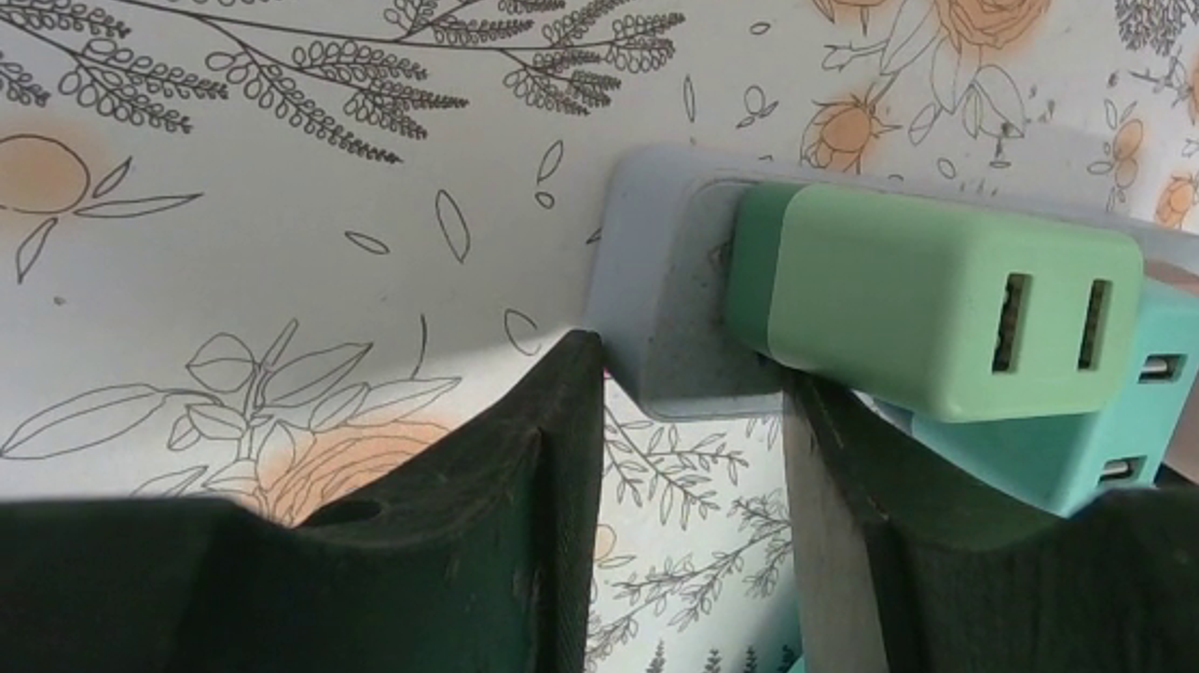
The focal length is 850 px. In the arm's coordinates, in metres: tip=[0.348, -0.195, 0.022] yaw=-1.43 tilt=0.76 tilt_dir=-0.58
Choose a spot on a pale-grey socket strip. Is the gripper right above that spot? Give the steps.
Pale-grey socket strip: pixel (658, 259)
Where the gripper would land: (689, 354)
Gap right in the picture ≈ -0.009 m
Gap up in the picture ≈ 0.021 m
Picture right, in the arm's axes = (cos(yaw), sin(yaw)) = (cos(-1.43), sin(-1.43)) = (0.140, -0.990)
Picture up, in the arm's axes = (-sin(yaw), cos(yaw)) = (0.990, 0.140)
Move = gap right × picture right + gap up × picture up = -0.009 × (0.140, -0.990) + 0.021 × (0.990, 0.140) = (0.020, 0.012) m
New position = tip + move = (0.348, -0.195) + (0.020, 0.012) = (0.368, -0.183) m
Distance to move = √(0.020² + 0.012²) = 0.023 m
Lined up (within 0.02 m)? 0.023 ≥ 0.02, so no
